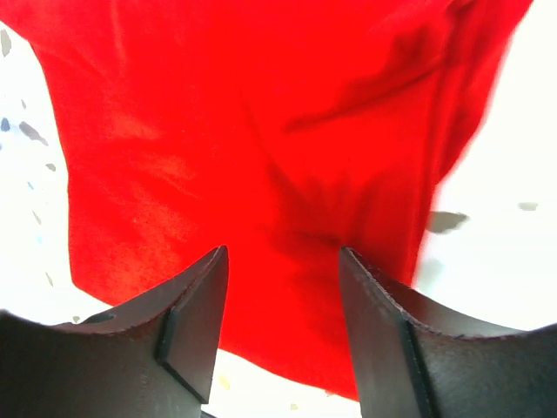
**Question:** Tell me the distance between the camera and point [167, 263].
**Answer:** 21.0cm

**Question:** Give a pixel on any cloth, and its distance along the optical axis in cm.
**Answer:** [281, 254], 17.8cm

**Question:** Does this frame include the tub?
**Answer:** nope

